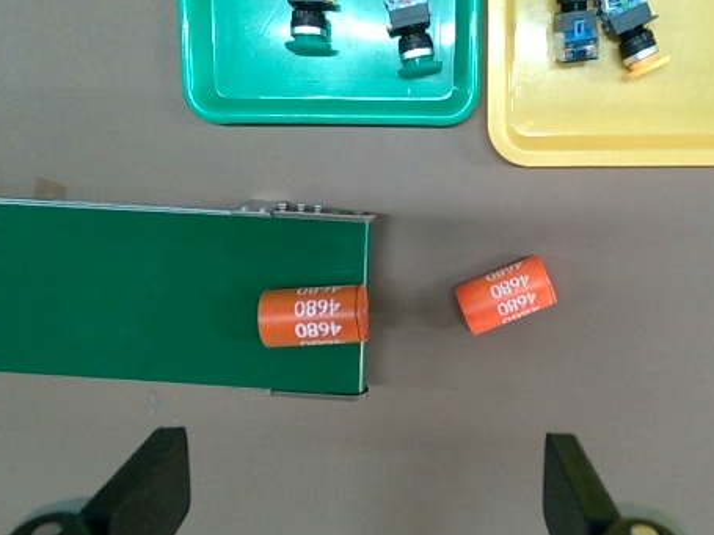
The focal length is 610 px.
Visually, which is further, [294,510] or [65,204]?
[294,510]

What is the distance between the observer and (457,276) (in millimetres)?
564

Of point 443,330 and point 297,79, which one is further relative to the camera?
point 443,330

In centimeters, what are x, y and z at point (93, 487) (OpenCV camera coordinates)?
(-26.9, 22.5, 66.2)

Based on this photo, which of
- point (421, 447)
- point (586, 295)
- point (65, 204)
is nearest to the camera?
point (65, 204)

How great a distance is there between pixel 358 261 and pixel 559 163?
0.624 ft

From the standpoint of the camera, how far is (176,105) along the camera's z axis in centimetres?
55.1

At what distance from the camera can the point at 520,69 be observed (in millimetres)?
506

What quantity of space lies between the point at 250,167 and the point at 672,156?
1.218ft

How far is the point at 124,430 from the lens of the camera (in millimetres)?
641

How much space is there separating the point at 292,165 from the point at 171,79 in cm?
13.1

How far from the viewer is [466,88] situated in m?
0.501

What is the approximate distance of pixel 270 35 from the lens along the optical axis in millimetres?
525

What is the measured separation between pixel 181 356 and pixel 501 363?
29.1cm

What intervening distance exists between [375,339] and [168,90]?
29.7cm

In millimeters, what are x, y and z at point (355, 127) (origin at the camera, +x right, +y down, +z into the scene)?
(-1, -125, 539)

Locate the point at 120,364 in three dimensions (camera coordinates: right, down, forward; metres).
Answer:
(-0.201, 0.082, 0.543)

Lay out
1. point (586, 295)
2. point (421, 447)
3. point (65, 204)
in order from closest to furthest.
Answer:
point (65, 204) < point (586, 295) < point (421, 447)

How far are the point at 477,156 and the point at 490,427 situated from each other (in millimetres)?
267

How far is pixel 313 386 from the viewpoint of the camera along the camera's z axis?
0.532m

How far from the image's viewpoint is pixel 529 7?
0.492 m

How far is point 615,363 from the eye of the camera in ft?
1.862

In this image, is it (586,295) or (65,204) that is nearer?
(65,204)
